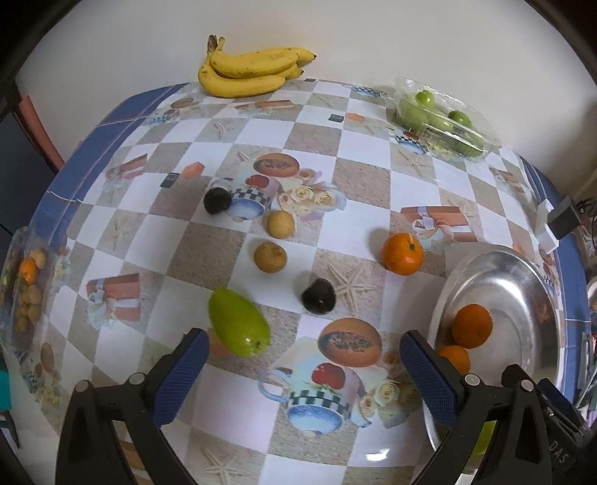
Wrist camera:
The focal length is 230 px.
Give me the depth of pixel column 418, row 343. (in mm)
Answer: 92
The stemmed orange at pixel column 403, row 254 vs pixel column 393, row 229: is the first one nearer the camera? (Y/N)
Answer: Y
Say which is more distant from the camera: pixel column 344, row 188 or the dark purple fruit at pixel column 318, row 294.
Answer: pixel column 344, row 188
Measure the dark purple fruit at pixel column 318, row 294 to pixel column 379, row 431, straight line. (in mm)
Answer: 128
